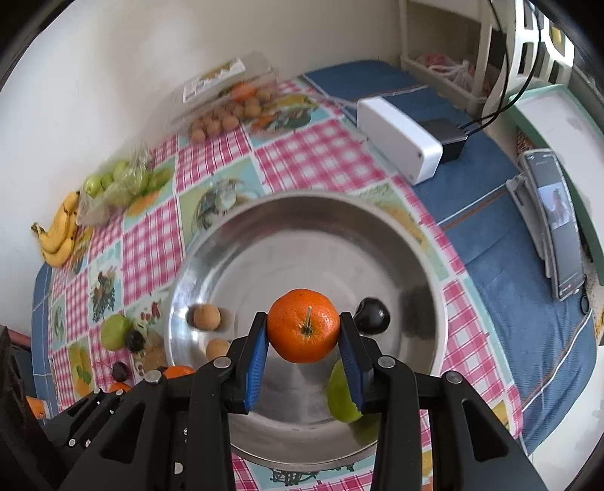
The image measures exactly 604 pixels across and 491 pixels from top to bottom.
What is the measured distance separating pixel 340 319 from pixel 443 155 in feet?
0.737

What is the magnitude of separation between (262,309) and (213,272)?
63 millimetres

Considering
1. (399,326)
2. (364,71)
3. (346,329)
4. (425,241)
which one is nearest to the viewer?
(346,329)

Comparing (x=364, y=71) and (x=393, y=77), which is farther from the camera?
(x=364, y=71)

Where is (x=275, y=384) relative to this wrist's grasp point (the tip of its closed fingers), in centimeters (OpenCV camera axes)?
(-2.3, 7.2, 5.0)

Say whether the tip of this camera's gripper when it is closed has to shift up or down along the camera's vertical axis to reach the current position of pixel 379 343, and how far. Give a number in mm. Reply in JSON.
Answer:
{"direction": "down", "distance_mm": 32}

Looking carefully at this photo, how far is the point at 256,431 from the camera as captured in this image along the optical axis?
0.156 metres

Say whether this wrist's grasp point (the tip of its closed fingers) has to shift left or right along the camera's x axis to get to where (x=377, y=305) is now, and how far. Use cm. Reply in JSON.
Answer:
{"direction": "right", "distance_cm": 5.6}

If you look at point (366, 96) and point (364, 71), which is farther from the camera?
point (364, 71)

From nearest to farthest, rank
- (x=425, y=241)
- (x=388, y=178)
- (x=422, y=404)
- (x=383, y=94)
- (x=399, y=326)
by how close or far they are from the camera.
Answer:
(x=422, y=404) → (x=399, y=326) → (x=425, y=241) → (x=388, y=178) → (x=383, y=94)

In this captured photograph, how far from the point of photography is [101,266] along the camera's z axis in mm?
289

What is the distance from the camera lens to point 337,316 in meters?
0.111

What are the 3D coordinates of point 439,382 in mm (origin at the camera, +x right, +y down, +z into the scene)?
(53, 47, 68)

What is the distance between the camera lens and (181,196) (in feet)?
0.937

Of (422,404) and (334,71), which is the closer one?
(422,404)

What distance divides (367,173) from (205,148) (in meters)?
0.260

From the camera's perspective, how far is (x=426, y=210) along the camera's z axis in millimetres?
205

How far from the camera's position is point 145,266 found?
0.261 metres

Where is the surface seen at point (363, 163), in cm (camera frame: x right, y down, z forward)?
(7.1, -10.9, 24.1)

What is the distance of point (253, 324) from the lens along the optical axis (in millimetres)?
109

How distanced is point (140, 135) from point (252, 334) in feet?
1.596

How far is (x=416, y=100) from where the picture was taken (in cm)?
27.1

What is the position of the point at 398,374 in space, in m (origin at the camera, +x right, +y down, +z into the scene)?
(0.035, 0.041, 0.070)

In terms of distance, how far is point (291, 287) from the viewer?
0.208 metres

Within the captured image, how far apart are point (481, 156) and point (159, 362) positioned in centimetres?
47.0

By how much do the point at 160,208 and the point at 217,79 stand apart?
0.213m

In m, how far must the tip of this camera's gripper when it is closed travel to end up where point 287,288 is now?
0.081
